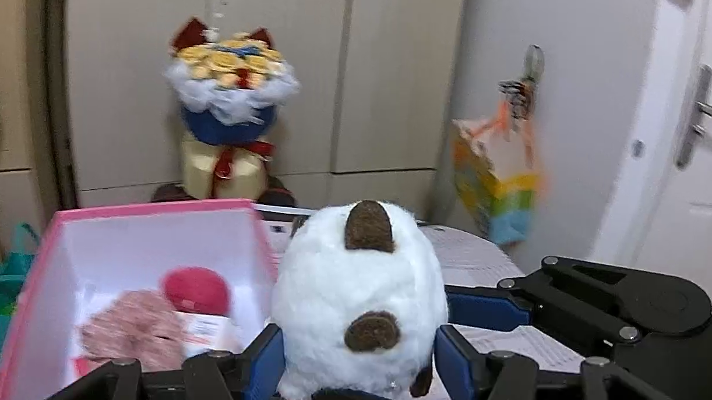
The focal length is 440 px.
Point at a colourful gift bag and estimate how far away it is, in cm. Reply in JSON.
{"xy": [499, 188], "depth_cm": 86.4}
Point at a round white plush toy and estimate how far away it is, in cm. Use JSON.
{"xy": [359, 293], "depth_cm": 14.4}
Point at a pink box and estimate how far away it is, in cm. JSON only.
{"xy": [149, 212], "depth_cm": 39.0}
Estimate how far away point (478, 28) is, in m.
1.108
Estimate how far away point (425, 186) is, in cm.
136.9
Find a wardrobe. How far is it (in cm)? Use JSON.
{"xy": [295, 19], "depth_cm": 96.6}
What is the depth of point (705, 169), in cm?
74.2
